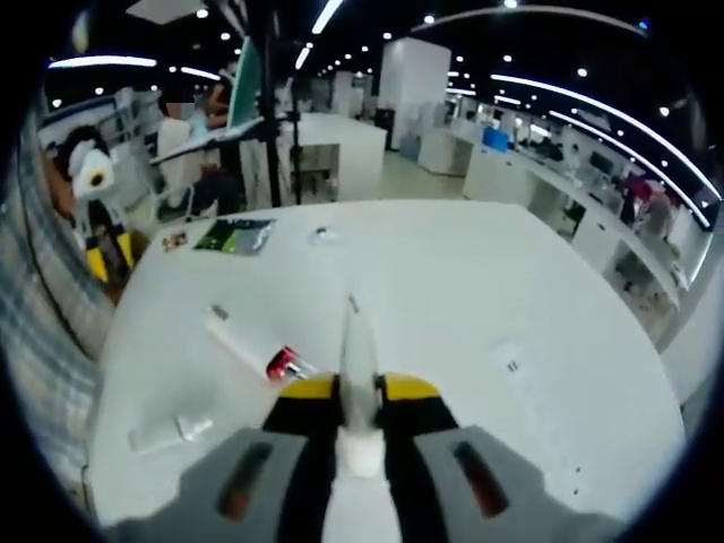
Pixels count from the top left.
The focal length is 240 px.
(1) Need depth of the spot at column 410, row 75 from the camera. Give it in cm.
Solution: 297.2
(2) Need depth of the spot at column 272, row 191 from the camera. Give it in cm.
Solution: 72.9
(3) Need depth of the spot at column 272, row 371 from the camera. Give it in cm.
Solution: 19.8
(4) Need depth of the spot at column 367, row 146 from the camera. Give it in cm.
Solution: 172.3
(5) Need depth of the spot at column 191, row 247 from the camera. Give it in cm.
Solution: 38.2
